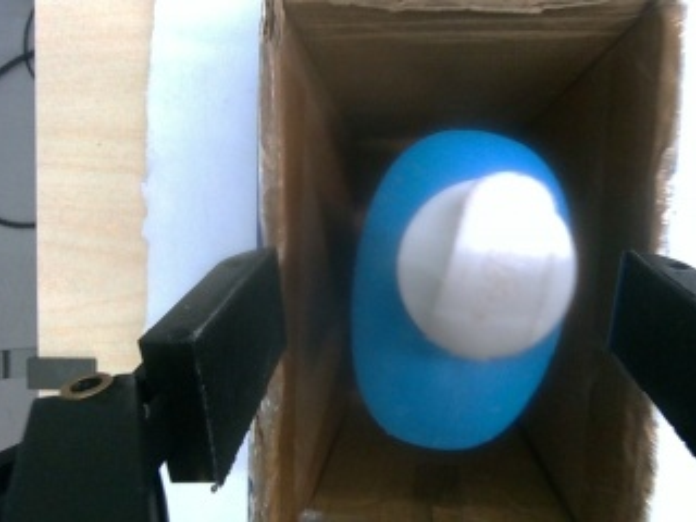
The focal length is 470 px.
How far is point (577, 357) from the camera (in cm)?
15.0
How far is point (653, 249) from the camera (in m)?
0.11
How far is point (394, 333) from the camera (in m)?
0.11
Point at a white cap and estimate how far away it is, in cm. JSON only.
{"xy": [488, 253], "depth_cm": 8.2}
